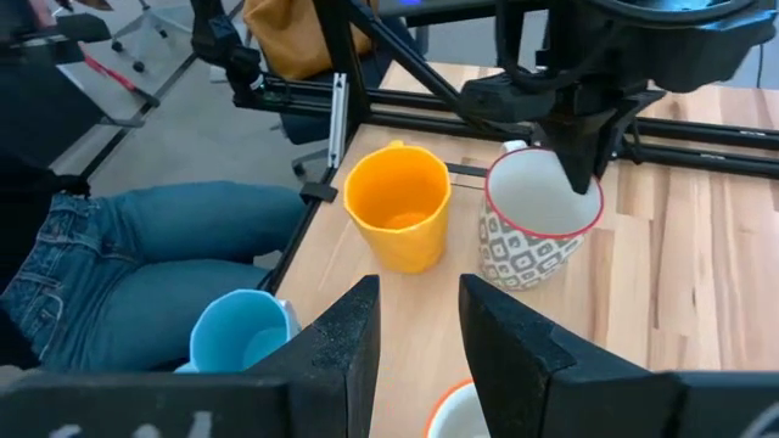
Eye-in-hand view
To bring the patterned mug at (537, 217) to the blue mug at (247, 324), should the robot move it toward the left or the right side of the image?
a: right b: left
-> b
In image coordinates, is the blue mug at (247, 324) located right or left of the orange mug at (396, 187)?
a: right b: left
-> b
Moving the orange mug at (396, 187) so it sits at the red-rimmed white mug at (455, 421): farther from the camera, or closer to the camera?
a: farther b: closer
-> b
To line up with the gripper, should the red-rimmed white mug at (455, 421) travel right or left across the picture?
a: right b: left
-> b
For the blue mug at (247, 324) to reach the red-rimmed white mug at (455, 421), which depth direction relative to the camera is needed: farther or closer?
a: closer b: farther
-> a
